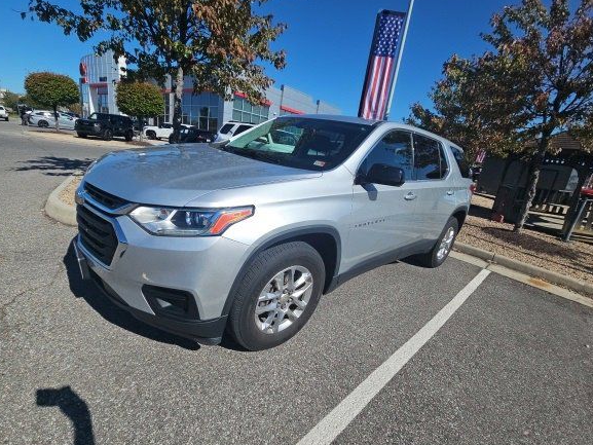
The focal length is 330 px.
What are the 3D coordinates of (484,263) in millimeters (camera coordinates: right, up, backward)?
(3159, -694, -5661)

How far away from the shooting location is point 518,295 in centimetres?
451

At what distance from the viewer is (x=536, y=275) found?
17.5 feet

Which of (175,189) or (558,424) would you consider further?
(558,424)

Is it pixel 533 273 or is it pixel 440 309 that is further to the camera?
pixel 533 273

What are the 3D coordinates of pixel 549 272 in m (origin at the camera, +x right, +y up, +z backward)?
(3.91, -0.78, -5.25)

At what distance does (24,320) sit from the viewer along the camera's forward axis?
7.88ft

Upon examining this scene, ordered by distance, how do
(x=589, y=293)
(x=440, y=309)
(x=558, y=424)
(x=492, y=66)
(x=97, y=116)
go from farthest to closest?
(x=97, y=116) > (x=492, y=66) > (x=589, y=293) > (x=440, y=309) > (x=558, y=424)

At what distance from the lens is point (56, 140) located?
1704 cm

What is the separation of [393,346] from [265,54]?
20.0ft

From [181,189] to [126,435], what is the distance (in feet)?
4.48

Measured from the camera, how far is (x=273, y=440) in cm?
184

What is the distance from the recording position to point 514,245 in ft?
22.5

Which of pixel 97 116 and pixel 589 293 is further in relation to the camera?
pixel 97 116

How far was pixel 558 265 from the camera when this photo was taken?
5829mm

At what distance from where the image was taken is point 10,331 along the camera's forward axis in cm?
227

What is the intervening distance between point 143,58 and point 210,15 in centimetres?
217

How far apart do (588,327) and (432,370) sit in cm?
258

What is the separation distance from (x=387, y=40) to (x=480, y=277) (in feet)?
24.4

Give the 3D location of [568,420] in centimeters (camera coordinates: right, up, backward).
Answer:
(191, -140, -239)

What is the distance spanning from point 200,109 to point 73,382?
123 ft

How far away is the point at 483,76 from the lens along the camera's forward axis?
662 centimetres

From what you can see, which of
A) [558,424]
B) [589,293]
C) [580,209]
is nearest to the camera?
[558,424]
